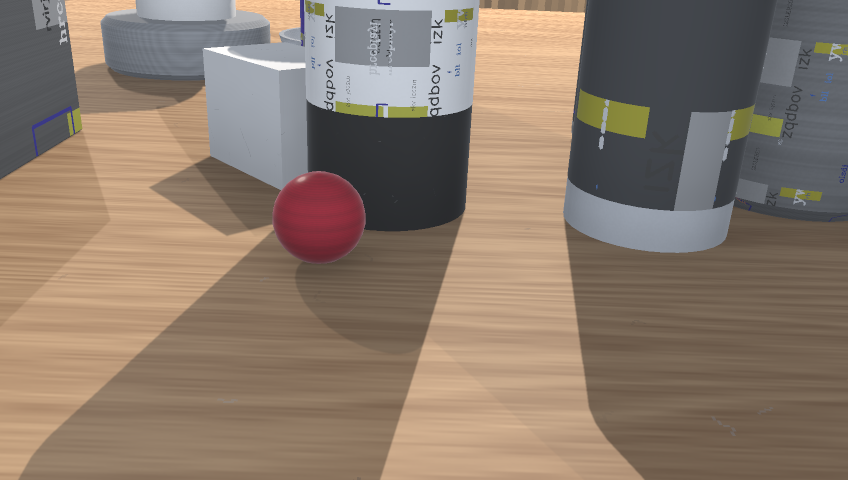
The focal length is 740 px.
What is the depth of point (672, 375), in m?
0.180
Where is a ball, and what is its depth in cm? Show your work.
Pixel: (318, 217)
Endpoints: (272, 217), (364, 217)
Apparent span = 364 - 272 = 92 px
Actual span ≈ 2.7 cm
Depth = focal length · actual span / apparent span = 740 · 2.7 / 92 = 21.7 cm
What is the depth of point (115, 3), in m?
0.885
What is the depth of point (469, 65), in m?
0.253
